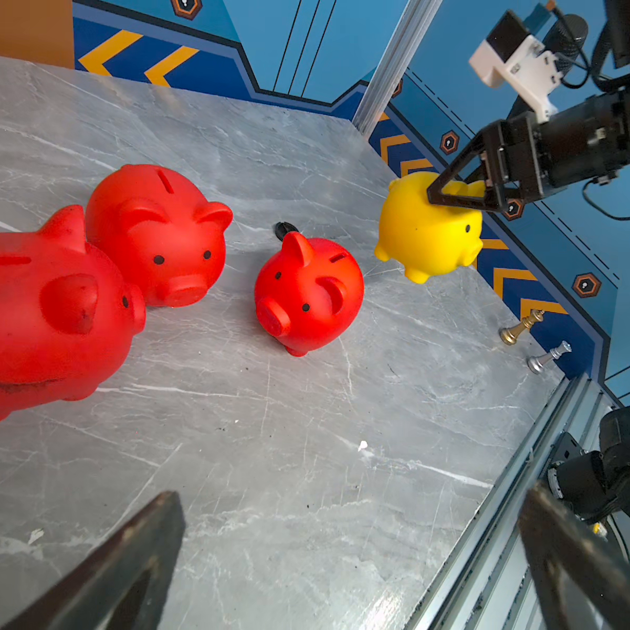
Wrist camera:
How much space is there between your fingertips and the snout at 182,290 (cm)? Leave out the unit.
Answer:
24.7
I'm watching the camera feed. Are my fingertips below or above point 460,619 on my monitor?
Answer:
above
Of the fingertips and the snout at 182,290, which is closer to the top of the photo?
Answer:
the snout at 182,290
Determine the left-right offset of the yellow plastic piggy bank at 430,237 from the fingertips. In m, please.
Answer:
right: 0.078
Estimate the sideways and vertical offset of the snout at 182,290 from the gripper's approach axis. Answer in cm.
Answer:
left: 14.0, down: 2.8
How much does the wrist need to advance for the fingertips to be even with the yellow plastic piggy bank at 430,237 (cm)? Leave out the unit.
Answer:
29.3
